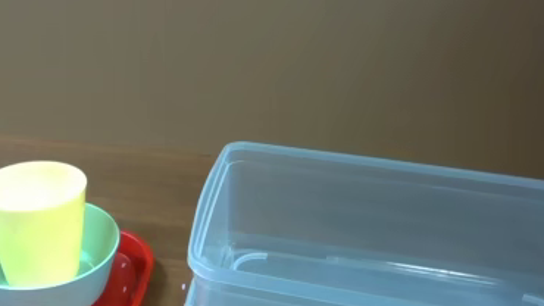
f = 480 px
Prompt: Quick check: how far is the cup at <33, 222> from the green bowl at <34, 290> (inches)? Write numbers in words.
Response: two inches

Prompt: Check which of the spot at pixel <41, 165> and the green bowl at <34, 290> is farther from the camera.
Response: the spot at pixel <41, 165>

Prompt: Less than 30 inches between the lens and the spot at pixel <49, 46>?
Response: yes

